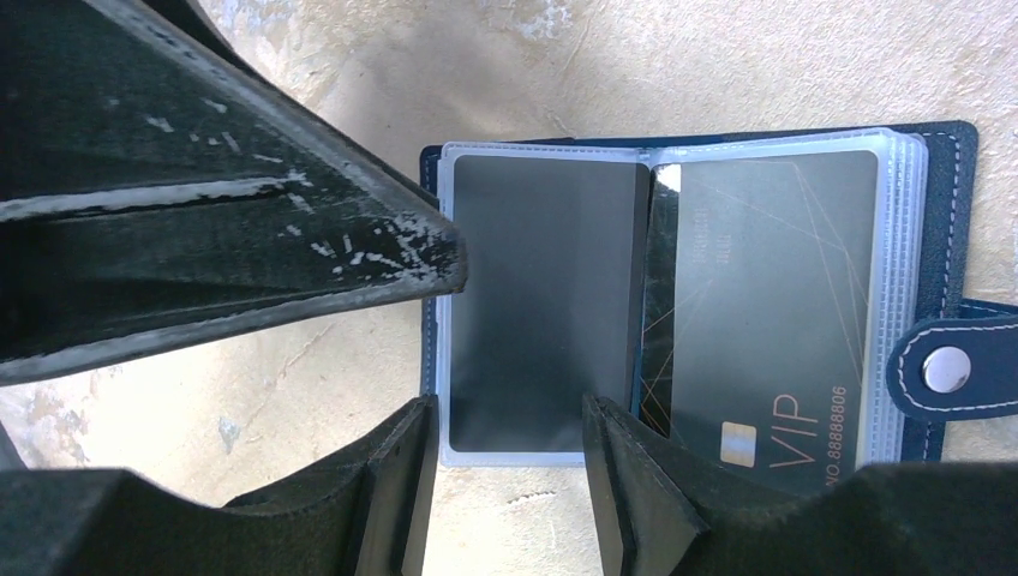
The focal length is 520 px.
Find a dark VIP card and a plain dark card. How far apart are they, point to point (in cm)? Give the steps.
Dark VIP card: pixel (772, 237), depth ≈ 12.9 cm
Plain dark card: pixel (549, 215), depth ≈ 15.5 cm
Offset across the image ≈ 5.5 cm
Depth offset = 15.5 - 12.9 = 2.6 cm
Distance = sqrt(offset across the image^2 + depth offset^2) = sqrt(5.5^2 + 2.6^2) = 6.1 cm
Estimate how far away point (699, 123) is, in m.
0.153
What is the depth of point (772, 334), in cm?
13.0
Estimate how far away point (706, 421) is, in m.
0.139
